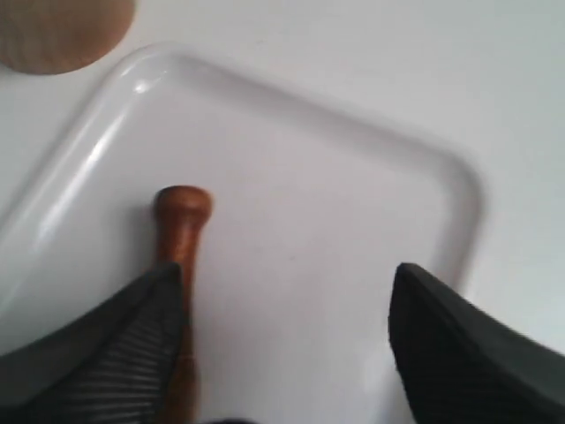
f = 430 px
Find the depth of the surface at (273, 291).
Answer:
Around 19.6 centimetres.
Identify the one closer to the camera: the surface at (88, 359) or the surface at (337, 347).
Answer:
The surface at (88, 359), by the look of it.
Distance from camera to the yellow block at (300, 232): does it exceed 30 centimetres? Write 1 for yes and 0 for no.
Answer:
I can't tell, because I don't see any yellow block.
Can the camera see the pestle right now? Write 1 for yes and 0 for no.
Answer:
1
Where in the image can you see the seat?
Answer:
I can't tell, because I don't see any seat.
